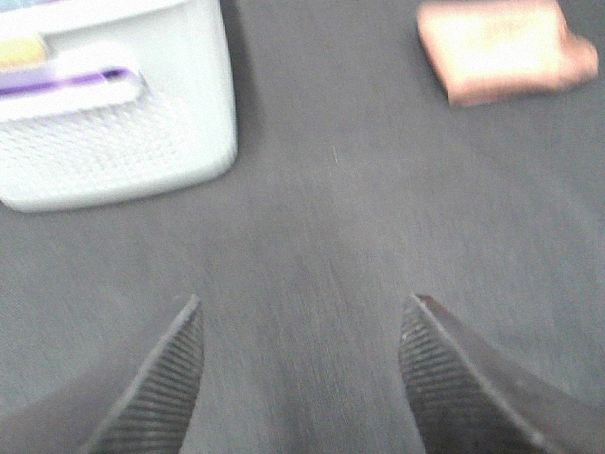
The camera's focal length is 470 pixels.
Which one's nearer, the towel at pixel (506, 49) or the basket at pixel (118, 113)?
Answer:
The basket.
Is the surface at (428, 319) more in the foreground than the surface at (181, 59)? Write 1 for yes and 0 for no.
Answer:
1
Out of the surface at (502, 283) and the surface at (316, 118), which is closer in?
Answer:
The surface at (502, 283).
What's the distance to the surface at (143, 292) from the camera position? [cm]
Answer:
Around 39 cm.
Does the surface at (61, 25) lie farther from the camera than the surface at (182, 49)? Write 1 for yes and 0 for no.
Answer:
0
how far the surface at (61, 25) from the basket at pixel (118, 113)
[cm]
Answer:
Around 8 cm.
